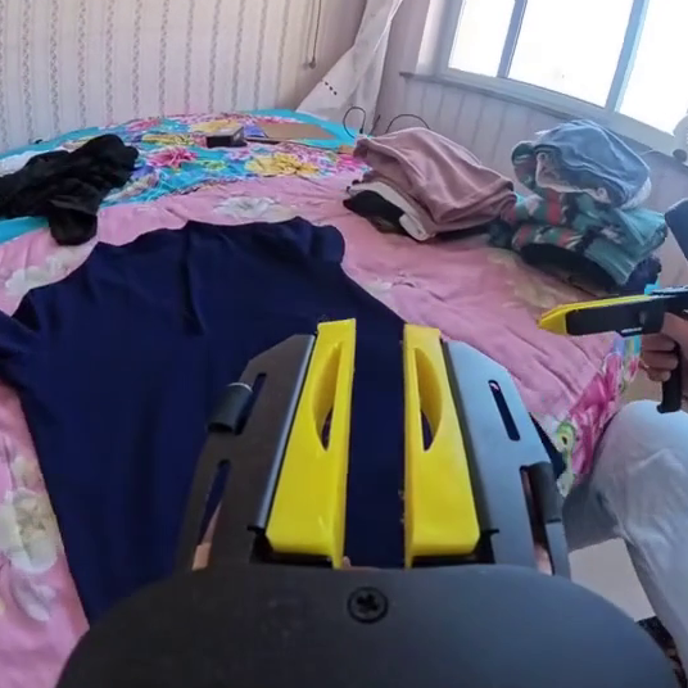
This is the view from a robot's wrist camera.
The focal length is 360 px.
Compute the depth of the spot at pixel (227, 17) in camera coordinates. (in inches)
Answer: about 54.5 inches
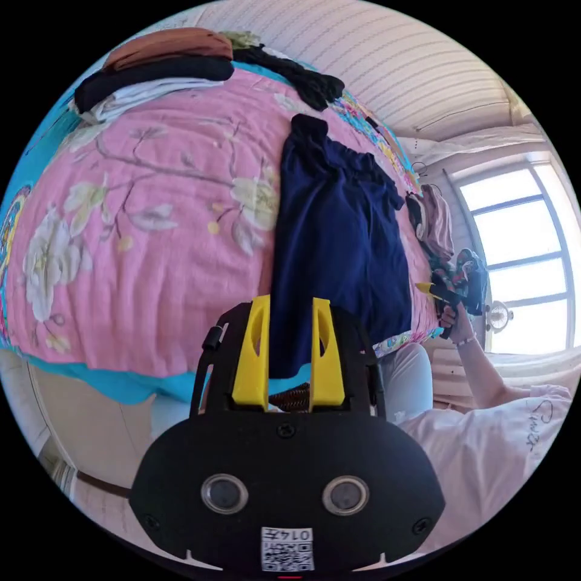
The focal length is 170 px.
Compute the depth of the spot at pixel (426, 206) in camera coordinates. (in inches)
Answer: about 24.3 inches
